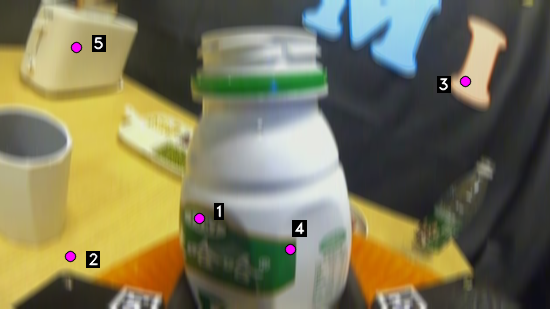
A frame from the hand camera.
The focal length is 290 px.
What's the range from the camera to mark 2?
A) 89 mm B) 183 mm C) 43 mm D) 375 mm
B) 183 mm
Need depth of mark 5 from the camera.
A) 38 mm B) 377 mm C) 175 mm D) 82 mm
B) 377 mm
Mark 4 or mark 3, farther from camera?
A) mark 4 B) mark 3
B) mark 3
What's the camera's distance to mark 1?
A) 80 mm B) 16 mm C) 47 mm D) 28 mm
A) 80 mm
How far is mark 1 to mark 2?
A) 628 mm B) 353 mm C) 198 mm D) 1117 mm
C) 198 mm
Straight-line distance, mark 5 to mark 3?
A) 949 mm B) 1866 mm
A) 949 mm
